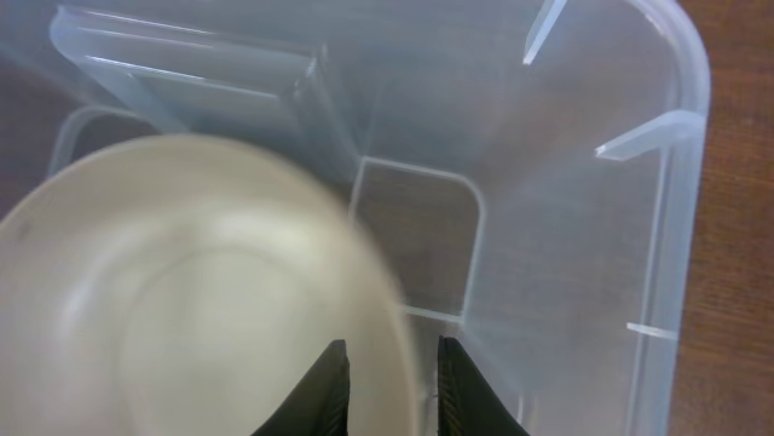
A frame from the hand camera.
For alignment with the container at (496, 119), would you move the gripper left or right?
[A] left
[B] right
B
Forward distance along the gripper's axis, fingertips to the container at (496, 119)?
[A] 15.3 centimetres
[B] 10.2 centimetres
A
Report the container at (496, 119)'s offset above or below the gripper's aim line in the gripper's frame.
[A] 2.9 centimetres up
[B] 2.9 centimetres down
A
